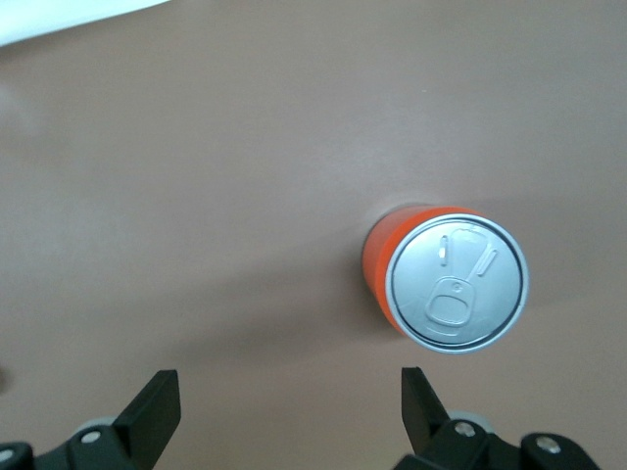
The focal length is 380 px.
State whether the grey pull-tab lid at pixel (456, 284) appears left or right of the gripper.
right
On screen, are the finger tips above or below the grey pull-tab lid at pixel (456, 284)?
below
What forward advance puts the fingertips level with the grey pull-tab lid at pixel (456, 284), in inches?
11
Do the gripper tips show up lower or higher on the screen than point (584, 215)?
lower
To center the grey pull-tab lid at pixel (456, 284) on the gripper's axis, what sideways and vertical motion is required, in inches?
right 7; down 1
